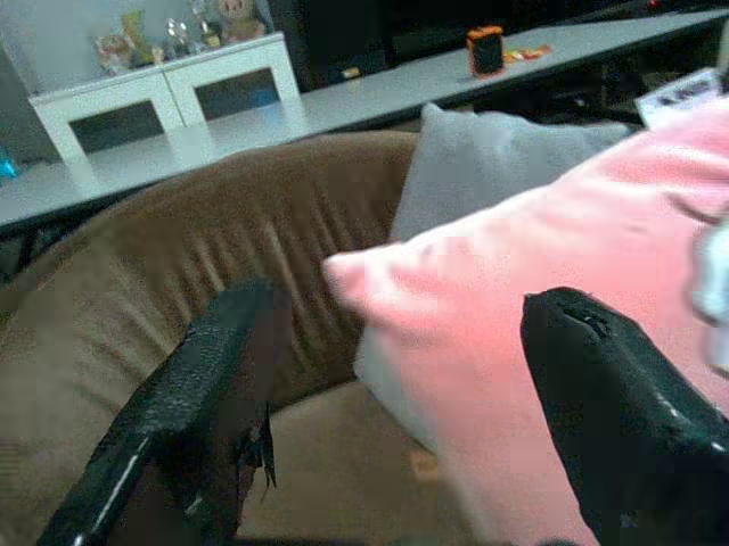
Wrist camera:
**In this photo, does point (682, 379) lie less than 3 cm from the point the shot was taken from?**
no

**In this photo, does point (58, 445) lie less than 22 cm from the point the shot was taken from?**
no

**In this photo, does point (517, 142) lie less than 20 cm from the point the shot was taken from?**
no

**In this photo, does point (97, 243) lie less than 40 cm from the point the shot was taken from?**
no

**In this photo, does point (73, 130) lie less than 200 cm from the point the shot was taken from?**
yes

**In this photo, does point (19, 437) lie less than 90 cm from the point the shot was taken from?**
yes

